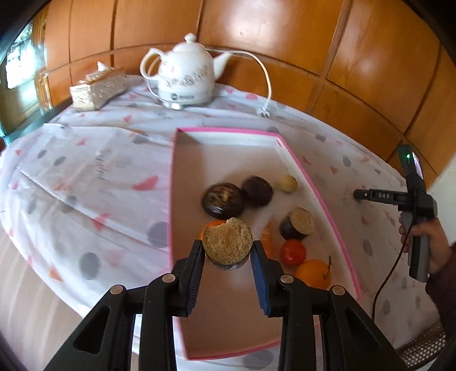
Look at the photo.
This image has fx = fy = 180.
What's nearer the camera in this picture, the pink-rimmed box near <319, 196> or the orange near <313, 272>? The orange is nearer.
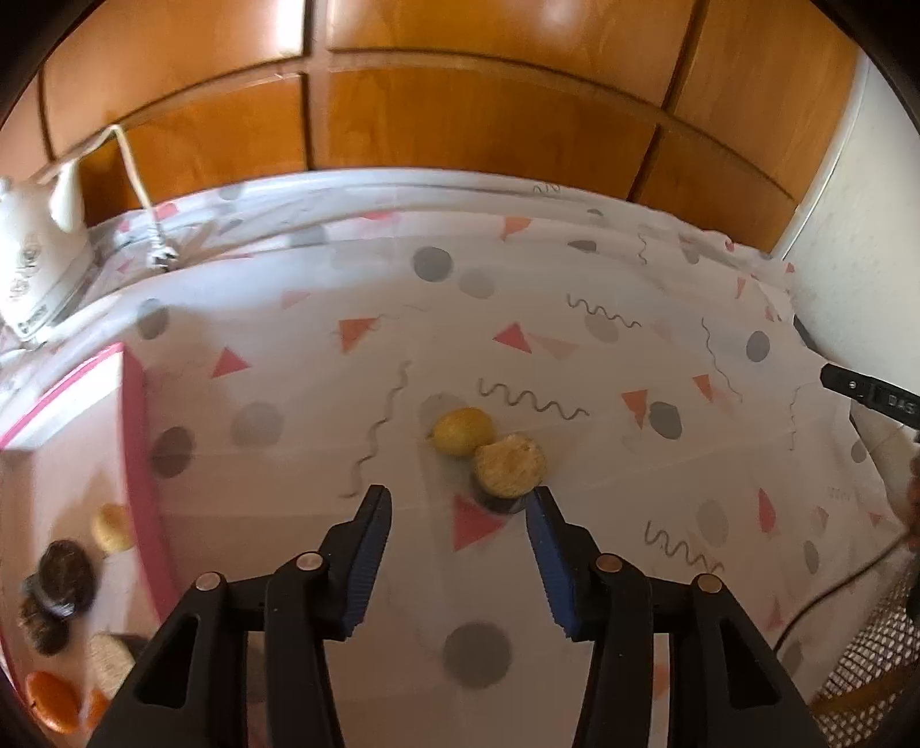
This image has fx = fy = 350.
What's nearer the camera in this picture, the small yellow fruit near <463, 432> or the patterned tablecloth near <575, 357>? The small yellow fruit is nearer.
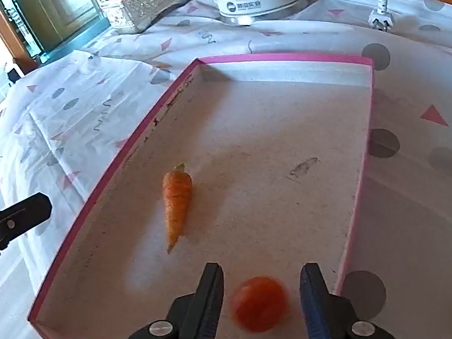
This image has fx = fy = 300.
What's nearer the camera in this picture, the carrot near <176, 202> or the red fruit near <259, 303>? The red fruit is nearer.
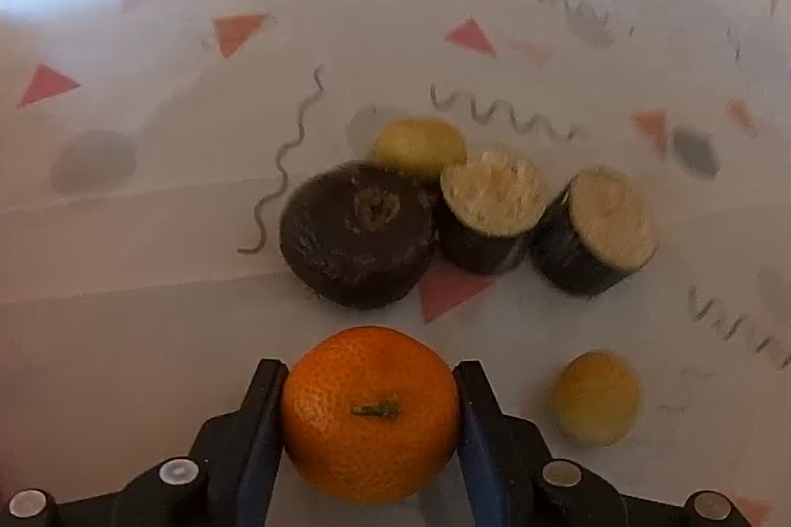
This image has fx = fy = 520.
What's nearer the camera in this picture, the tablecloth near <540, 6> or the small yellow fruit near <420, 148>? The small yellow fruit is nearer.
